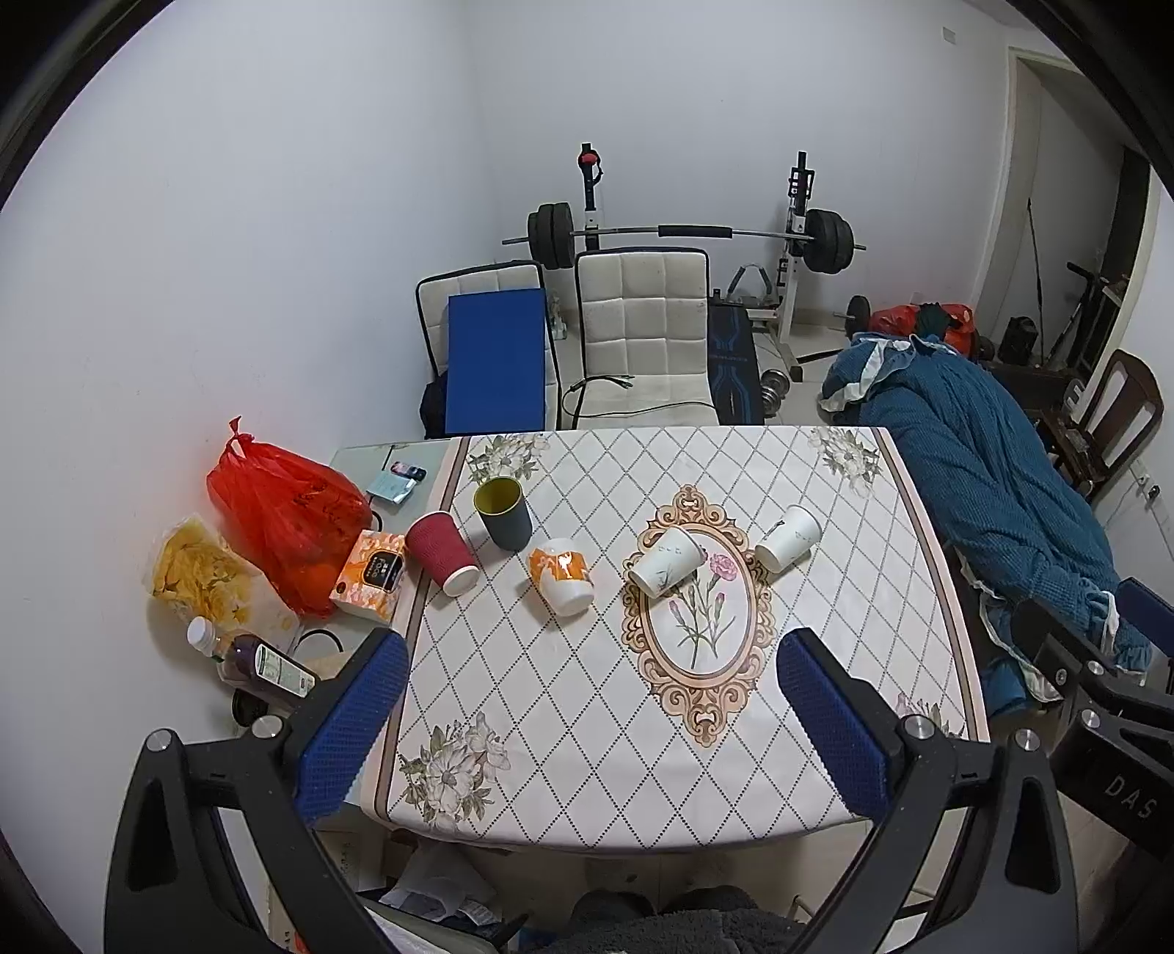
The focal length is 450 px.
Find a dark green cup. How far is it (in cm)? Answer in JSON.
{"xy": [502, 513], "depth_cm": 63.2}
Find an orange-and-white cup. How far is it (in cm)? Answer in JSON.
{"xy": [561, 575], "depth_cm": 60.2}
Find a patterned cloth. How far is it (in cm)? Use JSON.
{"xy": [587, 734], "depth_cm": 52.1}
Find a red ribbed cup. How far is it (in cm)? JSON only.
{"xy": [443, 550], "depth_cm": 63.9}
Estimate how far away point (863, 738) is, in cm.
7.0
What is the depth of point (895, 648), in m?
0.537
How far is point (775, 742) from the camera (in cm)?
48.5
